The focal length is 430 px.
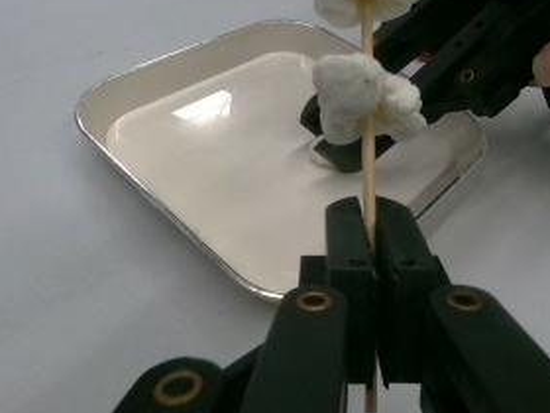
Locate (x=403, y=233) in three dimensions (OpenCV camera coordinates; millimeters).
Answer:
(27, 5, 86)

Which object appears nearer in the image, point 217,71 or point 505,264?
point 505,264

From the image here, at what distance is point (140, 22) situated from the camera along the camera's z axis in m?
0.283

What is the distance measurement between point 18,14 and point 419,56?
242 mm

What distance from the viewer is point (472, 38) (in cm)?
15.3

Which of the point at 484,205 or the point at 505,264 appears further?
the point at 484,205

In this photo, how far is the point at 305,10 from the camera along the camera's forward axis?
313 millimetres

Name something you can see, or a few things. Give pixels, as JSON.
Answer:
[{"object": "thin wooden skewer", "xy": [368, 174]}]

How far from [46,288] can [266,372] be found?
129mm

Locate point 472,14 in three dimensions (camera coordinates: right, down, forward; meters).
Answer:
(0.089, -0.086, 0.183)

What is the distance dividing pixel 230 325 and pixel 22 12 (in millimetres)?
249

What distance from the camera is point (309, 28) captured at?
25.8 cm

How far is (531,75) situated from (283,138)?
11.2 cm

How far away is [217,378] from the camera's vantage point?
0.059 m

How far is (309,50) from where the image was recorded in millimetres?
262

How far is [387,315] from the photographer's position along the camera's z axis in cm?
7.7

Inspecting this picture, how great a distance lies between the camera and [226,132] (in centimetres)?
21.4

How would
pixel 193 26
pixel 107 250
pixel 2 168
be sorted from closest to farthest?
pixel 107 250 < pixel 2 168 < pixel 193 26
